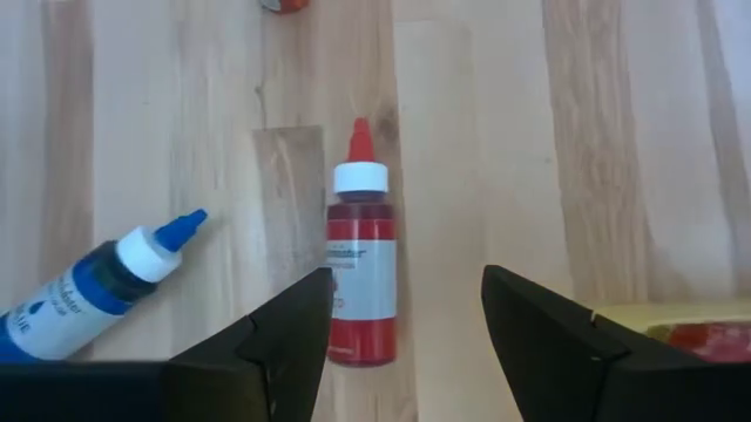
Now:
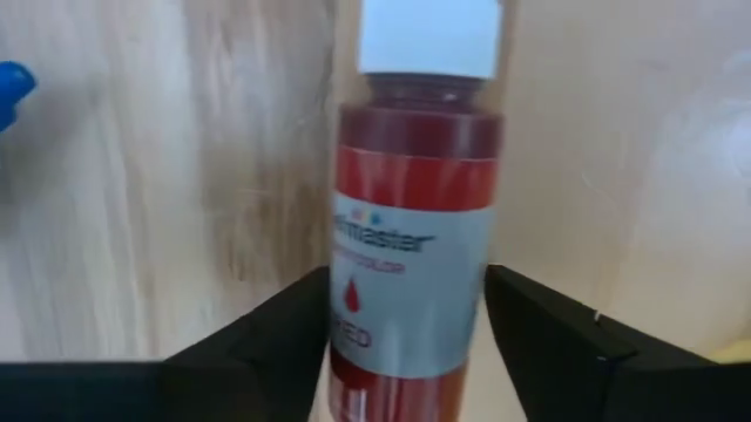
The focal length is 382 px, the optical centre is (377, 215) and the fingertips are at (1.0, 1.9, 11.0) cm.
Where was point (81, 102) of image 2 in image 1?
[216, 225]
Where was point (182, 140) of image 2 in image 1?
[258, 237]
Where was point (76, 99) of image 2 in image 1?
[215, 223]
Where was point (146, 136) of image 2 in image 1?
[242, 237]
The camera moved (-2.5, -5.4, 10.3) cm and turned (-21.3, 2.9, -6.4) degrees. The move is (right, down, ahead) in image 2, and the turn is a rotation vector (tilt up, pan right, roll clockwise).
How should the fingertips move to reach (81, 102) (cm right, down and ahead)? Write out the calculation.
Match in image 1: (216, 225)
Lens distortion: small
With the camera's turn undone = (216, 225) rotated by (21.3, -2.9, 6.4) degrees = (188, 54)
Shift in x = 188 − 81 = 107 px
Pixels from centre = 188 − 377 = -189 px
Depth = (focal length × move right − pixels from centre × move ahead) / shift = (382 × (-2.5) − (-189) × 10.3) / 107 = (-955 − (-1946.7)) / 107 = 991.7 / 107 = 9.3 cm
Right of the camera = (x − centre x) × depth / focal length = (81 − 377) × 9.3 / 382 = -7.2 cm
Down from the camera = (y − centre y) × depth / focal length = (102 − 215) × 9.3 / 382 = -2.8 cm
Offset = (right, down, depth) − fingertips = (-7.2, -2.8, 9.3) − (1.0, 1.9, 11.0) = (-8.2, -4.7, -1.7) cm
Between the fingers? no
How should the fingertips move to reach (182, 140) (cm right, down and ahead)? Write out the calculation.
Match in image 1: (258, 237)
Lens distortion: small
With the camera's turn undone = (258, 237) rotated by (21.3, -2.9, 6.4) degrees = (235, 74)
Shift in y = 74 − 140 = -66 px
Pixels from centre = 74 − 215 = -141 px
Depth = (focal length × move down − pixels from centre × move ahead) / shift = (382 × (-5.4) − (-141) × 10.3) / (-66) = (-2062.8 − (-1452.3)) / (-66) = -610.5 / (-66) = 9.2 cm
Right of the camera = (x − centre x) × depth / focal length = (182 − 377) × 9.2 / 382 = -4.7 cm
Down from the camera = (y − centre y) × depth / focal length = (140 − 215) × 9.2 / 382 = -1.8 cm
Offset = (right, down, depth) − fingertips = (-4.7, -1.8, 9.2) − (1.0, 1.9, 11.0) = (-5.7, -3.7, -1.8) cm
Between the fingers? no
